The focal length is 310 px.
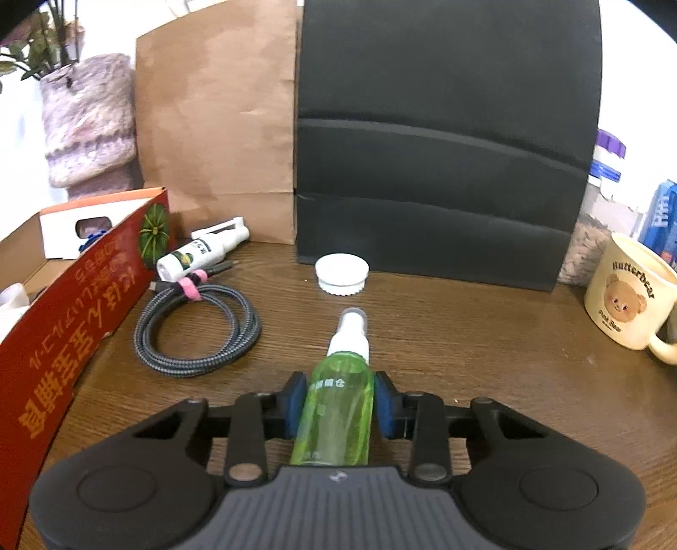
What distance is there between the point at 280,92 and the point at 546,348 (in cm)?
32.5

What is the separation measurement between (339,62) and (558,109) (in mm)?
185

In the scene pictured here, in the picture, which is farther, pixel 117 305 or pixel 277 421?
pixel 117 305

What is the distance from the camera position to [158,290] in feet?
0.77

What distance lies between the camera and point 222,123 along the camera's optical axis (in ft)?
0.85

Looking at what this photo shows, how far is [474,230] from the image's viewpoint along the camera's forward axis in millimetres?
251

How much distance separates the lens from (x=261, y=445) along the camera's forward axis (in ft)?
0.22

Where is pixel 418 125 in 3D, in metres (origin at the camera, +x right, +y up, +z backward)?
(0.061, 0.139, -0.211)

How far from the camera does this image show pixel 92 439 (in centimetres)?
13.0

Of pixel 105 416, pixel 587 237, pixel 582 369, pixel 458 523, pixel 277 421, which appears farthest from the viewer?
pixel 587 237

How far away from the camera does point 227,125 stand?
260 millimetres

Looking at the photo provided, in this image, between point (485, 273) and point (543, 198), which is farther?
point (485, 273)

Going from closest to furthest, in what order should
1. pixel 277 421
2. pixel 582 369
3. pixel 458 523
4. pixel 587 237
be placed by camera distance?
pixel 458 523, pixel 277 421, pixel 582 369, pixel 587 237

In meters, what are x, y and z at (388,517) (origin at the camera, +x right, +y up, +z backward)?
(0.008, -0.036, -0.044)

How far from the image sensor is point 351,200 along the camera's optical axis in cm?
25.2

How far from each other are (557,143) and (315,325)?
255 mm

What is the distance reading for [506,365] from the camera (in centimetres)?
19.6

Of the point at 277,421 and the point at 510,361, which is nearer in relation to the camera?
the point at 277,421

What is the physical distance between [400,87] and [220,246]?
20.9 centimetres

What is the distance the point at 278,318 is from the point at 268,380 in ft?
0.19

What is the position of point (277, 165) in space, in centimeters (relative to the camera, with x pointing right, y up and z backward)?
(-6.1, 13.6, -28.1)

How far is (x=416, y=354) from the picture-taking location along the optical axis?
20.4 cm

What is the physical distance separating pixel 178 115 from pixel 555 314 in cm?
42.9
